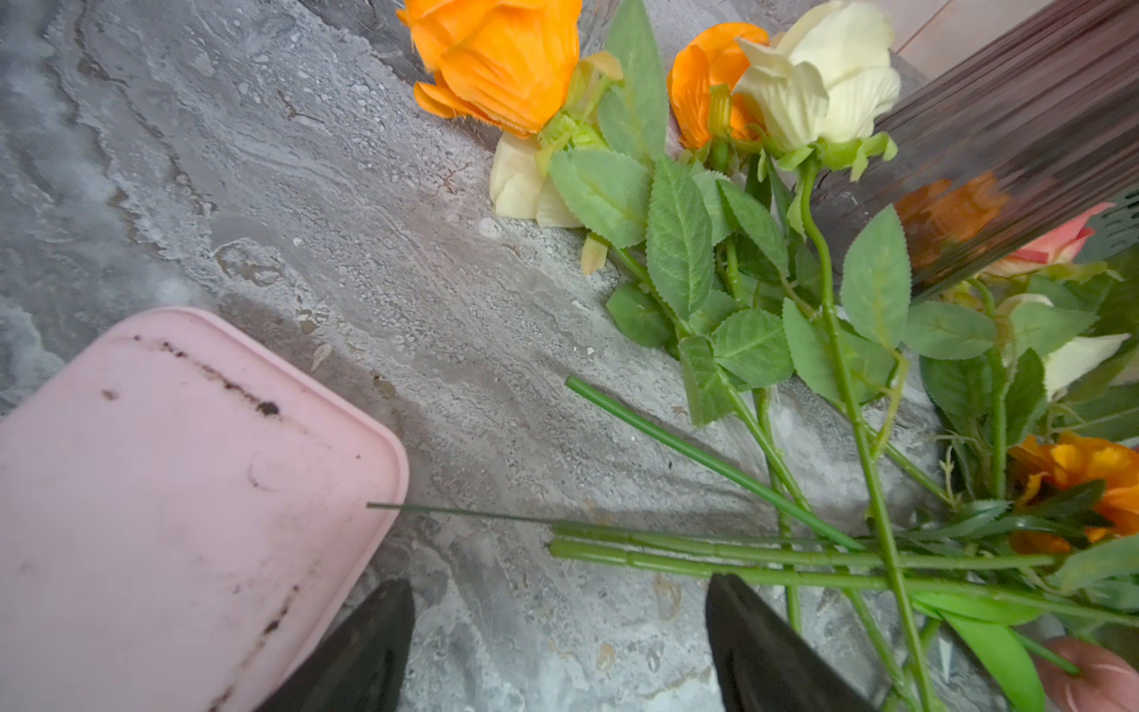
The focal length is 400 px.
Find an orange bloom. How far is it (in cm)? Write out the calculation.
Pixel: (500, 50)
Endpoints: (426, 68), (573, 68)
Apparent size = 573 - 426 = 147 px
Physical size: about 4.8 cm
Depth = focal length * physical size / apparent size = 400 * 4.8 / 147 = 13.1 cm
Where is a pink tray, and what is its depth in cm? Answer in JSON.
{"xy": [191, 473], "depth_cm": 10.0}
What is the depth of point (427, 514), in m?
0.14
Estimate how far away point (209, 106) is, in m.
0.15
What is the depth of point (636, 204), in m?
0.16
